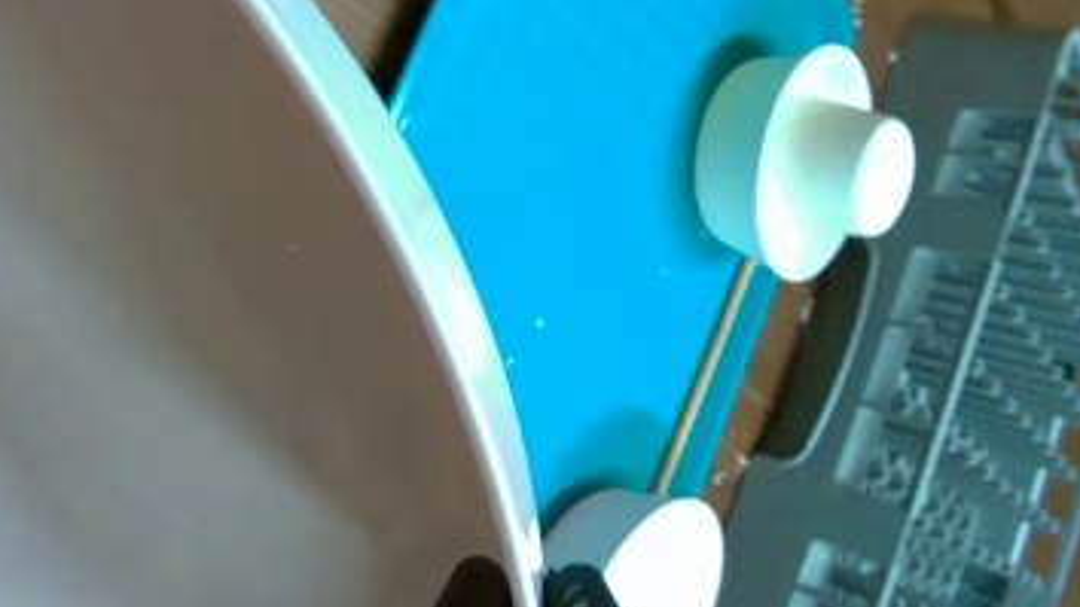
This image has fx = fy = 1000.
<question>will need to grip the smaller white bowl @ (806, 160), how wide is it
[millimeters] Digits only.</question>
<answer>96</answer>
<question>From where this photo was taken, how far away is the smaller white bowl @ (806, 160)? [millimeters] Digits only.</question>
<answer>472</answer>
